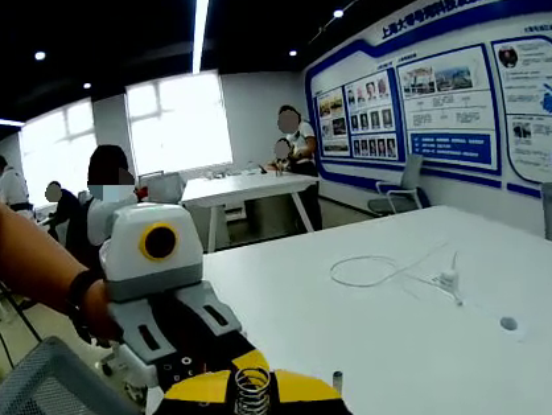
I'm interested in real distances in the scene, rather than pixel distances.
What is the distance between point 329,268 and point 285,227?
2519mm

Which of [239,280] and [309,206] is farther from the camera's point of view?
[309,206]

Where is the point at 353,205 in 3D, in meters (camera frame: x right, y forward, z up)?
(1.166, 4.096, 0.046)

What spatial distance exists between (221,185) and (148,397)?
2522 mm

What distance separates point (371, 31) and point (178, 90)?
3209 millimetres

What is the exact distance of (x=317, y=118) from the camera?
466.7 centimetres

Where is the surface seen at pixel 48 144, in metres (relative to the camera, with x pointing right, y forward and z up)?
(-4.124, 3.772, 1.327)

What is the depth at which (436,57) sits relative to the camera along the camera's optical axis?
201.4 cm

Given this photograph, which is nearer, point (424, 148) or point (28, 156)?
point (424, 148)

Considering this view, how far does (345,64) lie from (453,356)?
13.066ft

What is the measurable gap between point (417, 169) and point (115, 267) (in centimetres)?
271.0

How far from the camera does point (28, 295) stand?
0.703ft

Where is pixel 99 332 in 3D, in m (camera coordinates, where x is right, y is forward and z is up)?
(-0.155, 0.190, -0.106)

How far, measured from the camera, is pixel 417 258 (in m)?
0.651

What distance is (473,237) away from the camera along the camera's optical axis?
0.729 meters

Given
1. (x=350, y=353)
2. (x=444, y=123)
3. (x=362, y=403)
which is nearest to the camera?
(x=362, y=403)

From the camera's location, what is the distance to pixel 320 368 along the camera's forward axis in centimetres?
34.3

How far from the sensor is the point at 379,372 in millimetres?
317

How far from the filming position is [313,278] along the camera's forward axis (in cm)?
62.1

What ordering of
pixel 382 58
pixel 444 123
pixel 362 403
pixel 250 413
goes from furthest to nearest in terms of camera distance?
pixel 382 58, pixel 444 123, pixel 362 403, pixel 250 413

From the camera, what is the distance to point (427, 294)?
0.487 metres

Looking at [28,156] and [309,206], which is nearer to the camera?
[309,206]

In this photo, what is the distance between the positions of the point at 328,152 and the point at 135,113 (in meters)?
3.348
